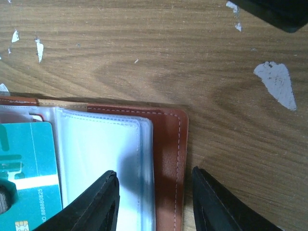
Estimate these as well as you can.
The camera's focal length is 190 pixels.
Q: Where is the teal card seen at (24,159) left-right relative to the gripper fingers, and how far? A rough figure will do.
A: 8 cm to the left
